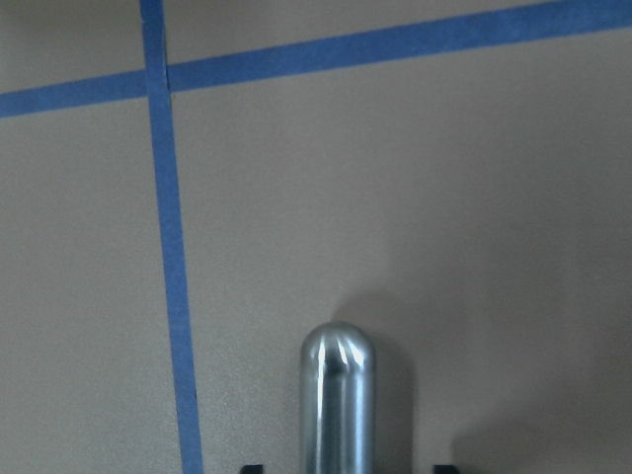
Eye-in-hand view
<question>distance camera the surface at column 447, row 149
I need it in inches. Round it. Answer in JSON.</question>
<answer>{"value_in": 6}</answer>
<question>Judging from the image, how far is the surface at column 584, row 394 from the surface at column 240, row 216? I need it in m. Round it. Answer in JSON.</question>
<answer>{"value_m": 0.12}</answer>
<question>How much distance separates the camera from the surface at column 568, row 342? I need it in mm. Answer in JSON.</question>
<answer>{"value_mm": 137}</answer>
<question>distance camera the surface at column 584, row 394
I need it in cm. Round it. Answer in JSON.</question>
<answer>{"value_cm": 14}</answer>
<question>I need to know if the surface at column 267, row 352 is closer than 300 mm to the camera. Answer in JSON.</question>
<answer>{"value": true}</answer>
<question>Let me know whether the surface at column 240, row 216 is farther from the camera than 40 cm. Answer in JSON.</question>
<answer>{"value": false}</answer>
